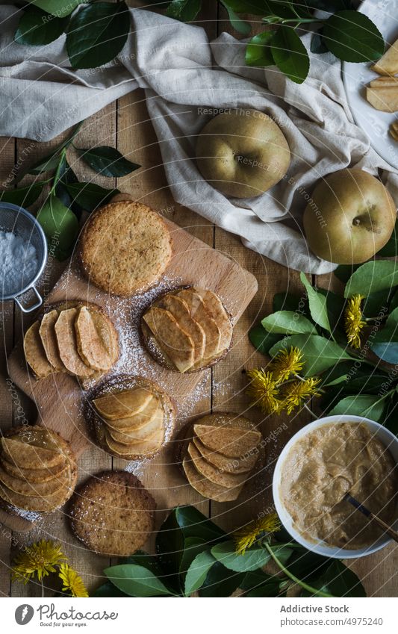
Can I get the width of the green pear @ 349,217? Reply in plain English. Somewhere near 82 mm.
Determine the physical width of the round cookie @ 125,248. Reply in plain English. Close to 79 mm.
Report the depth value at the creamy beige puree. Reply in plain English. The camera is 764 mm from the creamy beige puree.
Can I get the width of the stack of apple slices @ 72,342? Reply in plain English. Maybe 80 mm.
